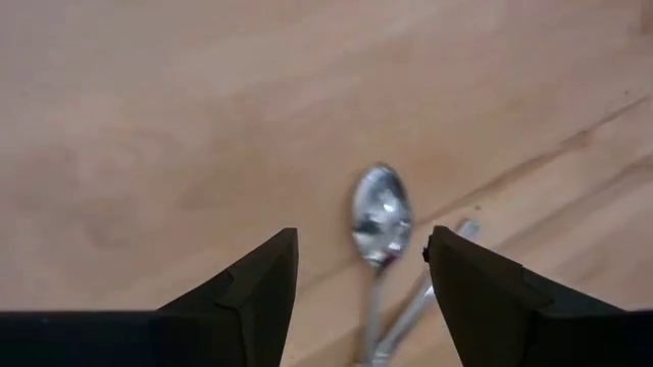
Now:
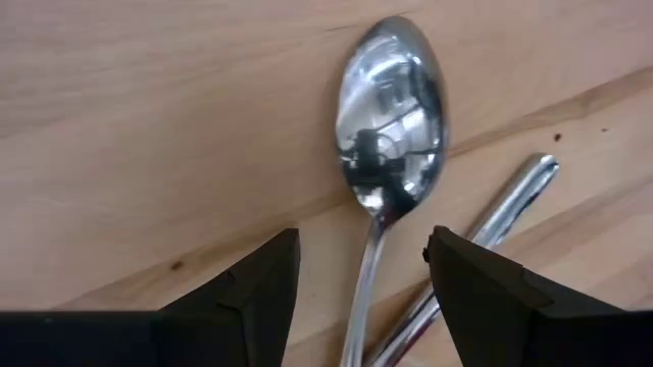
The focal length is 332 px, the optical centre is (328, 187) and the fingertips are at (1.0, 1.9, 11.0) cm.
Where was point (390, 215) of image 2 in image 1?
[383, 263]
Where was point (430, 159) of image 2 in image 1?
[403, 227]
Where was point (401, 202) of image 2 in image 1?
[389, 255]
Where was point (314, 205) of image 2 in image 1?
[336, 267]
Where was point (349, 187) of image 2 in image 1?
[357, 249]
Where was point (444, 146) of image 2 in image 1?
[410, 220]
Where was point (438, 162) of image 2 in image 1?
[409, 229]
